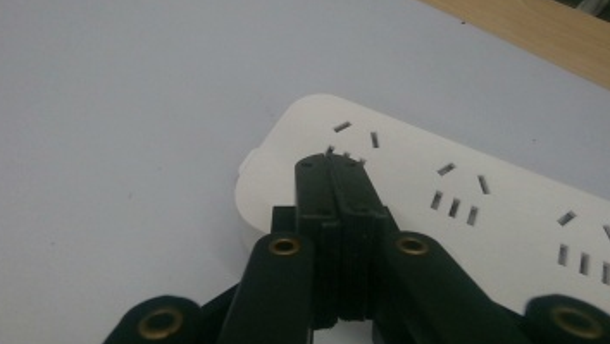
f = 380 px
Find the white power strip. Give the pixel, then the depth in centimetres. column 490, row 214, 13.3 cm
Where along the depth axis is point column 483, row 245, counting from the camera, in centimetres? Around 12.6 cm.
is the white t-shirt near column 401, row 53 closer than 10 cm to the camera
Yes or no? This image doesn't seem to have a white t-shirt in it.
